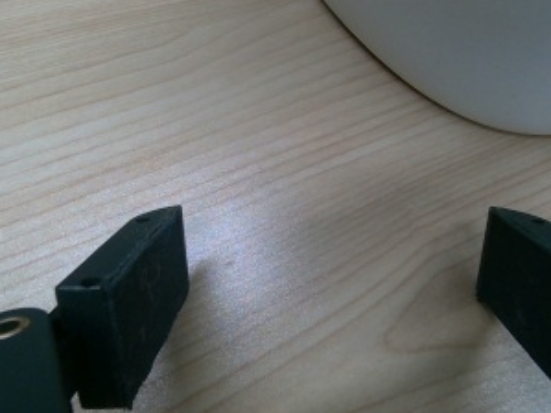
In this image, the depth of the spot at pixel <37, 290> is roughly 4.2 inches.
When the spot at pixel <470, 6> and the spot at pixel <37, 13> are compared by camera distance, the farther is the spot at pixel <37, 13>.
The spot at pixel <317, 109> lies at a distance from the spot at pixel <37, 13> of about 4.7 inches.
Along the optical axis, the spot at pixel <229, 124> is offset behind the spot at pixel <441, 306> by 1.2 inches.
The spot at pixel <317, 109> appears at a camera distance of 5.3 inches.
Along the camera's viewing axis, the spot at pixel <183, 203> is 4.6 inches out.
